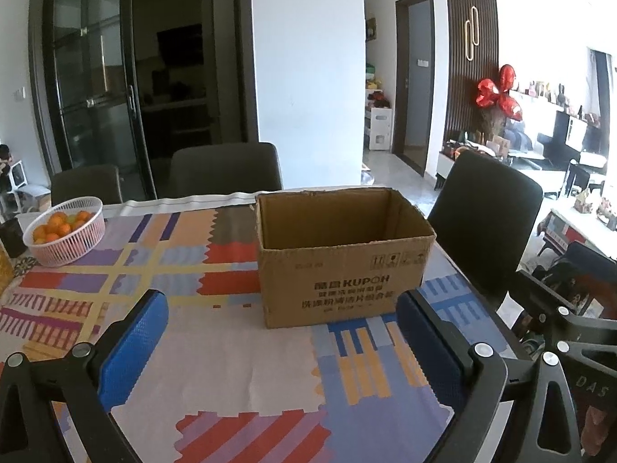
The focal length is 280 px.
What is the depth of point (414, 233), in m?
0.389
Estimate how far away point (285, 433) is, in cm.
24.6
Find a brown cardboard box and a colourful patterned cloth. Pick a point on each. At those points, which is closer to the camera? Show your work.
Brown cardboard box: pixel (336, 255), depth ≈ 32.1 cm
Colourful patterned cloth: pixel (234, 404), depth ≈ 28.3 cm
Depths: 28.3 < 32.1
Closer: colourful patterned cloth
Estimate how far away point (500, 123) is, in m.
2.016
